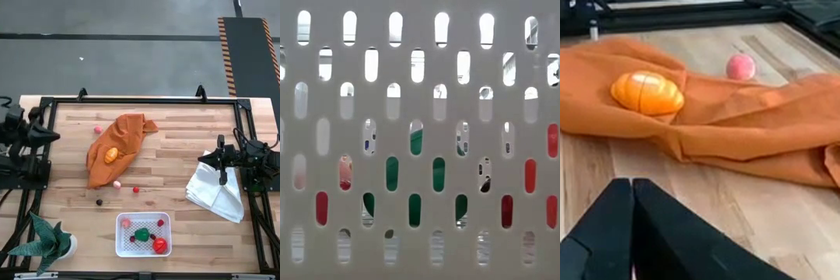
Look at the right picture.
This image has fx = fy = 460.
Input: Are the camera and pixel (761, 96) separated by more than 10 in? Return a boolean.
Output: true
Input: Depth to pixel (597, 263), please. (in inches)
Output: approximately 2.6 in
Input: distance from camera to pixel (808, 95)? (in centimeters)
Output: approximately 45.6 cm
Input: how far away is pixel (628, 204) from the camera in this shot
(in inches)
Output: approximately 3.5 in
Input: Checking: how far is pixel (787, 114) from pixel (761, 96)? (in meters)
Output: approximately 0.031 m
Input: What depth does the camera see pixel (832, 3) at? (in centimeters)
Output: approximately 451.1 cm
